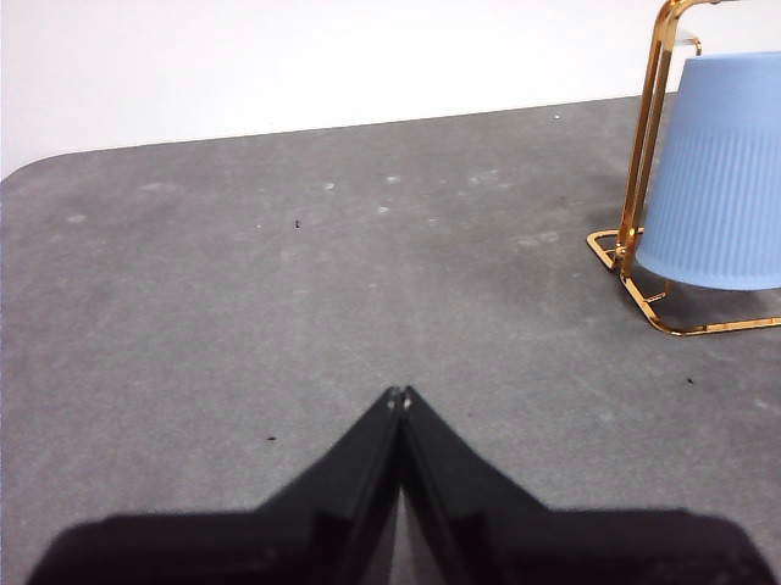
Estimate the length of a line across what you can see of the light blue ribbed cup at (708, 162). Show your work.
Physical size ≈ 11.0 cm
Edges: (708, 56), (708, 287)
Size in the image = 287 - 56 = 231 px
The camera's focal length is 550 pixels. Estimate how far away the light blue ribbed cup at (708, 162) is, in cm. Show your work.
Depth = focal length × physical size / size in the image = 550 × 11.0 / 231 = 26.2 cm
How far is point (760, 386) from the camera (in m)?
0.28
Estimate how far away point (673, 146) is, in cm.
28.6
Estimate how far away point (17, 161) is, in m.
0.68
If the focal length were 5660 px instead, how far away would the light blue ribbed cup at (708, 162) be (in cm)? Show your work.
Depth = focal length × physical size / size in the image = 5660 × 11.0 / 231 = 269.5 cm
